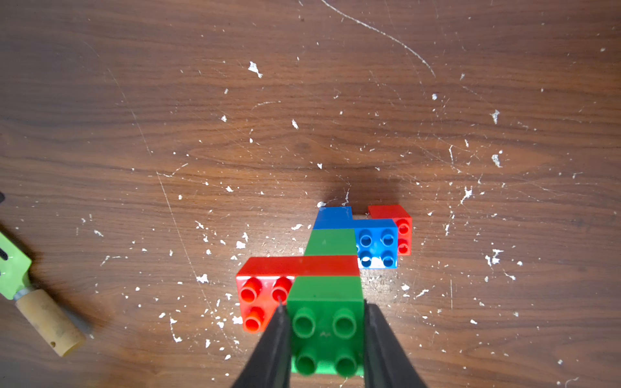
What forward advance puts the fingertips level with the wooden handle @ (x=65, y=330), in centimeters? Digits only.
9
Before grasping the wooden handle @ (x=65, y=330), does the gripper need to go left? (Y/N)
Y.
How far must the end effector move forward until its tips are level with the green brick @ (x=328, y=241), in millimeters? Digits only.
49
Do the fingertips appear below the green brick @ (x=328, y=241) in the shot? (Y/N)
Y.
